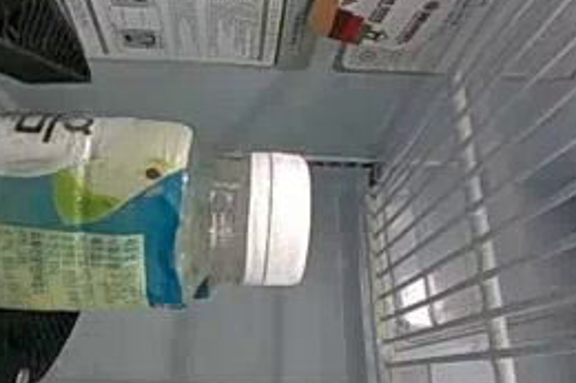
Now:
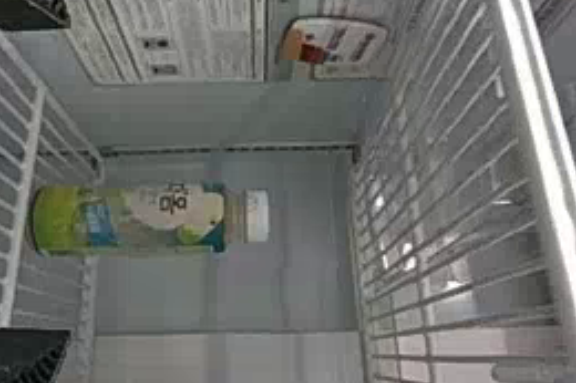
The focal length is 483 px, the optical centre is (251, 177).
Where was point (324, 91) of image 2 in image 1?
[350, 88]
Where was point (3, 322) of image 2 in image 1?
out of view
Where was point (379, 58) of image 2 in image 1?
[434, 43]
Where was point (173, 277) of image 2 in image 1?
[136, 318]
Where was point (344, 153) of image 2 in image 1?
[360, 172]
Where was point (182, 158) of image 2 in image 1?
hidden
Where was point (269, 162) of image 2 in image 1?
hidden
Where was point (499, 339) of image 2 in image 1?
out of view
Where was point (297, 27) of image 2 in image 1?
out of view
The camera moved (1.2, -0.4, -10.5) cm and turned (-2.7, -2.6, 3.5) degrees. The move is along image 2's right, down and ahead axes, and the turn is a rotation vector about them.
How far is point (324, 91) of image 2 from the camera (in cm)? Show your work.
Match in image 1: (350, 88)
Lens distortion: small
With the camera's turn undone = (350, 88) rotated by (2.7, 2.6, -3.5) degrees = (368, 57)
Parallax in x = 368 - 324 = 44 px
Pixels from centre = 368 - 251 = 117 px
Depth = (focal length * move right - pixels from centre * move ahead) / parallax = (483 * 1.2 - 117 * (-10.5)) / 44 = (579.6 - (-1228.5)) / 44 = 1808.1 / 44 = 41.1 cm
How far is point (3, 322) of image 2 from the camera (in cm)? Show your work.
Match in image 1: out of view, so can't triangulate
Depth by eye: about 31.1 cm
